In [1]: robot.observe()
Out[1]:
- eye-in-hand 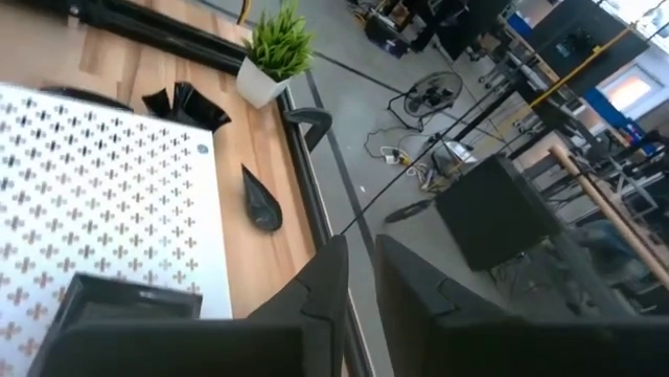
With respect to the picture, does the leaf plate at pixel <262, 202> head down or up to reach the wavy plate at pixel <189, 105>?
up

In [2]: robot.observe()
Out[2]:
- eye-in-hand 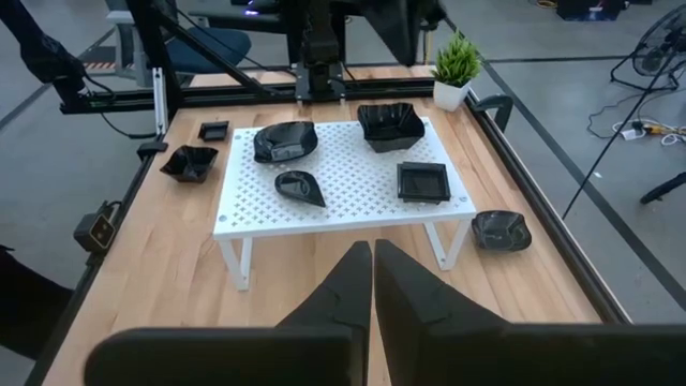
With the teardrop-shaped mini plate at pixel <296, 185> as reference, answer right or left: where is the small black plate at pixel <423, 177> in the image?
right

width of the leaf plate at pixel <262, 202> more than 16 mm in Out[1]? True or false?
true

